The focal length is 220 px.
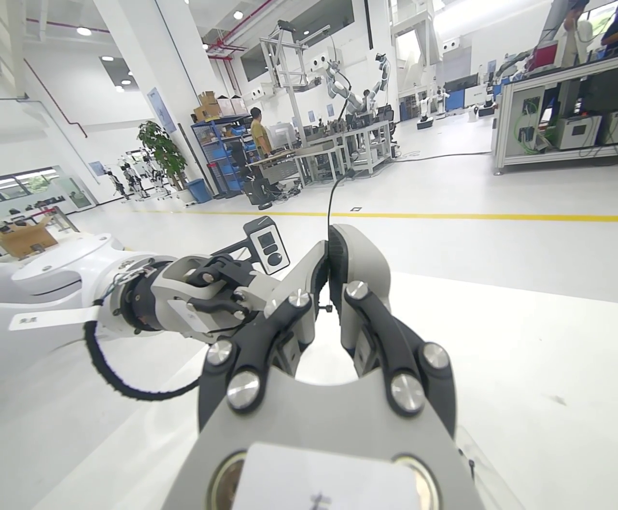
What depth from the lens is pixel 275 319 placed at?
79mm

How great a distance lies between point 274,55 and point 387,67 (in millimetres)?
1927

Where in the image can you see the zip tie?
[329,219]

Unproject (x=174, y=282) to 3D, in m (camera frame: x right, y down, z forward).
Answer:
(-0.113, 0.032, 0.159)

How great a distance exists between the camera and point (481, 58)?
4717 mm

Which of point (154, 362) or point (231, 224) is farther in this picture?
point (231, 224)

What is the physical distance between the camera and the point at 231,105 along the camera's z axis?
4.21m

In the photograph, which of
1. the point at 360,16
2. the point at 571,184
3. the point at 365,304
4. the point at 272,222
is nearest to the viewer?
the point at 365,304

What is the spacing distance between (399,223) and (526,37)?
5455 mm

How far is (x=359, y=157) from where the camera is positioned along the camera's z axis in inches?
153.59

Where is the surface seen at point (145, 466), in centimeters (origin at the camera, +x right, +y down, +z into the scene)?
(-23.1, 28.9, 27.0)

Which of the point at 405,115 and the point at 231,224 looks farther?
the point at 405,115

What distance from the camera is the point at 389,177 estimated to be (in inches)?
137.01

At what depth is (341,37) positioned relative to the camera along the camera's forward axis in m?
5.26

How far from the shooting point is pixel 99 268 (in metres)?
0.19

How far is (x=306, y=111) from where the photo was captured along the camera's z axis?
4420 millimetres

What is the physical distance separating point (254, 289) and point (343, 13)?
23.922ft

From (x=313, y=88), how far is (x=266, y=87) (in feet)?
6.92
